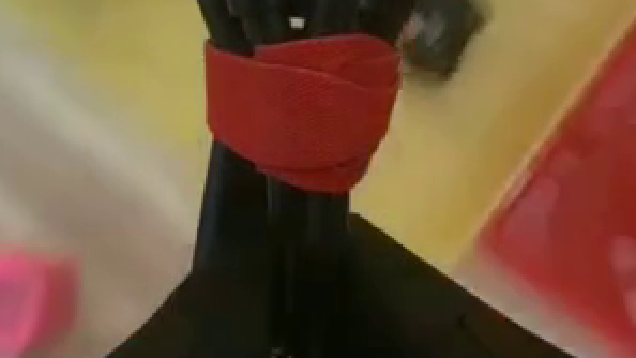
[request] Measured side to side, is the red strap larger than 1.1 cm?
[reply] Yes
[request] Work out how far the red strap is from the camera's viewpoint. Reply in plain English.
[reply] About 8.4 cm from the camera.
